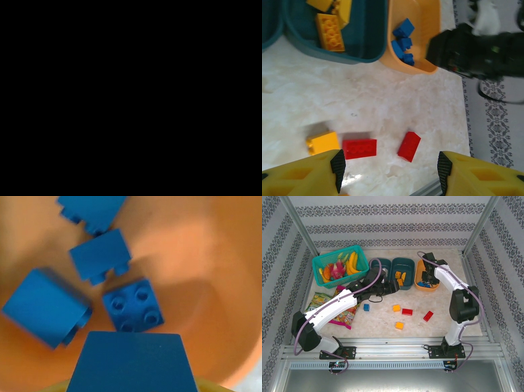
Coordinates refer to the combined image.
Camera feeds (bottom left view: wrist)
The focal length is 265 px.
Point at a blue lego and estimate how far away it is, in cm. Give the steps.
Position in the image: (132, 387)
Edge pixels: (66, 390), (198, 390)
Size in pixels = 198 − 66 = 132 px
Physical size ≈ 3.2 cm
Depth = focal length × physical size / size in pixels = 265 × 3.2 / 132 = 6.4 cm
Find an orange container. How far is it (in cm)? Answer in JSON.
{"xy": [230, 229], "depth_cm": 16.3}
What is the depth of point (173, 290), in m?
0.185
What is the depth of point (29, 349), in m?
0.159
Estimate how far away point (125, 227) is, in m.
0.177
